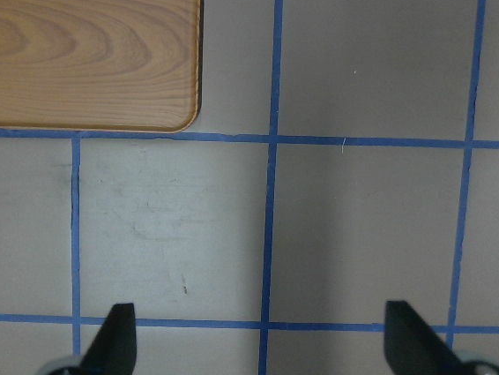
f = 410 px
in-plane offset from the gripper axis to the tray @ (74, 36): left by 19.4 cm, up by 17.2 cm
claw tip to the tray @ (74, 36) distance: 43.1 cm
